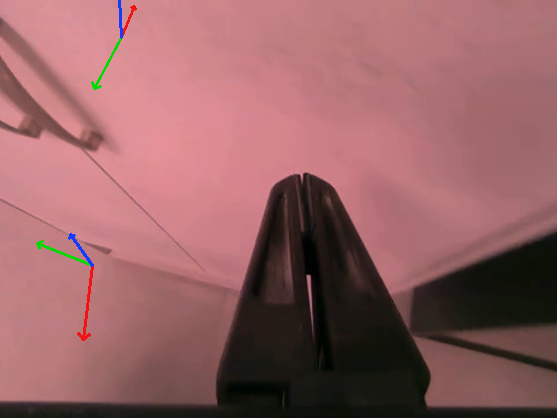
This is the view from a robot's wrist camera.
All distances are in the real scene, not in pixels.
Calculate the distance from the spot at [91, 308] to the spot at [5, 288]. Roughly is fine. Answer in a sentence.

A straight line from the spot at [91, 308] to the spot at [5, 288] would be 0.21 m long.

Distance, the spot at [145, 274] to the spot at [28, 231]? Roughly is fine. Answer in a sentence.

Going straight from the spot at [145, 274] to the spot at [28, 231] covers 0.31 m.

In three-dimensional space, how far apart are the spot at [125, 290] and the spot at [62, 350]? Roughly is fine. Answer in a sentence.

The vector from the spot at [125, 290] to the spot at [62, 350] has a length of 0.18 m.

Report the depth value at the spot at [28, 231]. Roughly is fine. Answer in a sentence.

The distance from the camera to the spot at [28, 231] is 0.89 m.

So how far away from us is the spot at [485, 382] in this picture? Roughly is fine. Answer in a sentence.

Along the camera's viewing axis, the spot at [485, 382] is 0.80 m out.

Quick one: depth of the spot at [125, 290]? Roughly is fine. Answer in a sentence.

The distance between the camera and the spot at [125, 290] comes out to 0.84 m.

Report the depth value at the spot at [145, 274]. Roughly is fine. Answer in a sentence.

The distance from the camera to the spot at [145, 274] is 0.85 m.

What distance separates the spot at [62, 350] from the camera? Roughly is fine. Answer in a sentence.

Relative to the camera, the spot at [62, 350] sits at a depth of 0.81 m.

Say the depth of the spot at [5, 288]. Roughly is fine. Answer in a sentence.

Measured from the camera, the spot at [5, 288] is 0.85 m away.

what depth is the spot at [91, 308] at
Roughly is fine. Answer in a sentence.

Relative to the camera, the spot at [91, 308] sits at a depth of 0.83 m.

